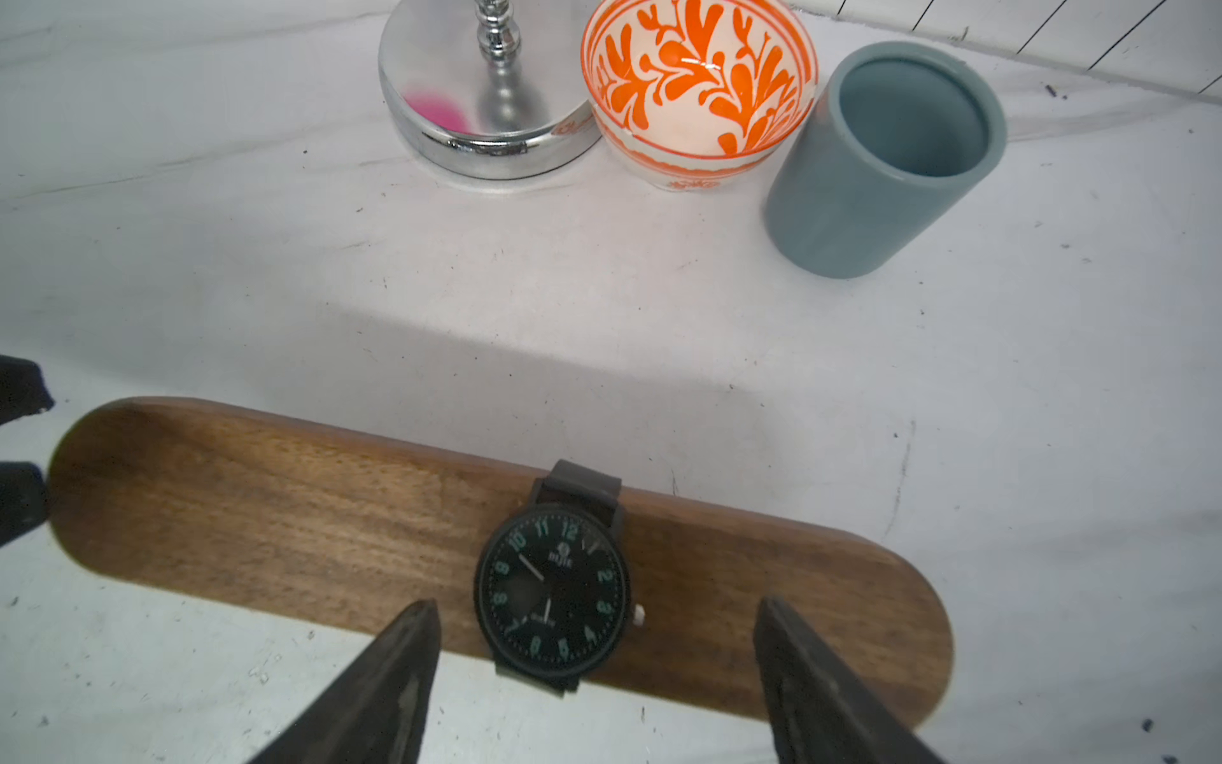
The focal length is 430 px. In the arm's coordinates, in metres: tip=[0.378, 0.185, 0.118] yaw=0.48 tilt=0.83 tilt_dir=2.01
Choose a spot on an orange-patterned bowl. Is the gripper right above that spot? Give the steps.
Orange-patterned bowl: pixel (699, 86)
Spot straight below the gripper: (592, 617)
Gap right in the image ≈ 0.062 m
Gap up in the image ≈ 0.255 m
Image right, in the arm's axes = (cos(yaw), sin(yaw)) = (cos(0.48), sin(0.48)) = (0.887, 0.462)
Image up, in the arm's axes = (-sin(yaw), cos(yaw)) = (-0.462, 0.887)
Move = gap right × image right + gap up × image up = 0.062 × (0.887, 0.462) + 0.255 × (-0.462, 0.887) = (-0.063, 0.255) m
Goal = tip + move = (0.378, 0.185) + (-0.063, 0.255) = (0.315, 0.440) m
Distance to move = √((-0.063)² + 0.255²) = 0.263 m
Lined up (within 0.02 m)? 0.263 ≥ 0.02, so no
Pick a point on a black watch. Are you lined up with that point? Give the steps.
Black watch: pixel (552, 588)
Spot straight below the gripper: (592, 617)
Gap right in the image ≈ -0.011 m
Gap up in the image ≈ 0.007 m
Image right, in the arm's axes = (cos(yaw), sin(yaw)) = (cos(0.48), sin(0.48)) = (0.887, 0.462)
Image up, in the arm's axes = (-sin(yaw), cos(yaw)) = (-0.462, 0.887)
Move = gap right × image right + gap up × image up = -0.011 × (0.887, 0.462) + 0.007 × (-0.462, 0.887) = (-0.013, 0.001) m
Goal = tip + move = (0.378, 0.185) + (-0.013, 0.001) = (0.365, 0.186) m
Distance to move = √((-0.013)² + 0.001²) = 0.013 m
Lined up (within 0.02 m)? 0.013 < 0.02, so yes
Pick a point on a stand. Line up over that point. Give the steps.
Stand: pixel (265, 523)
Spot straight below the gripper: (592, 617)
Gap right in the image ≈ -0.093 m
Gap up in the image ≈ 0.021 m
Image right, in the arm's axes = (cos(yaw), sin(yaw)) = (cos(0.48), sin(0.48)) = (0.887, 0.462)
Image up, in the arm's axes = (-sin(yaw), cos(yaw)) = (-0.462, 0.887)
Move = gap right × image right + gap up × image up = -0.093 × (0.887, 0.462) + 0.021 × (-0.462, 0.887) = (-0.092, -0.024) m
Goal = tip + move = (0.378, 0.185) + (-0.092, -0.024) = (0.286, 0.161) m
Distance to move = √((-0.092)² + (-0.024)²) = 0.095 m
Lined up already (within 0.02 m)? 0.095 ≥ 0.02, so no
